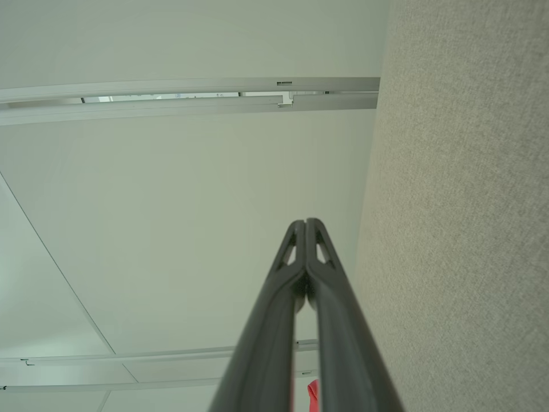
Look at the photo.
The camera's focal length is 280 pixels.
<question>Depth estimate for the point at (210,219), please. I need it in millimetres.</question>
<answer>I'd estimate 856 millimetres.</answer>
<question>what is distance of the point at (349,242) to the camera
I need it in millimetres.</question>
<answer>Around 897 millimetres.</answer>
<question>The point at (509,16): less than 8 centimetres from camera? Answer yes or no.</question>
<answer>No</answer>
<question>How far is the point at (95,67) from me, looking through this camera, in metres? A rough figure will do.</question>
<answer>0.66 metres, roughly.</answer>
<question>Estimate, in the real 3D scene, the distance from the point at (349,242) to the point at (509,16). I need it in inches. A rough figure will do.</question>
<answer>Close to 31 inches.</answer>
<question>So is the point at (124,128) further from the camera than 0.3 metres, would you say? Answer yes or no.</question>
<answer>Yes</answer>
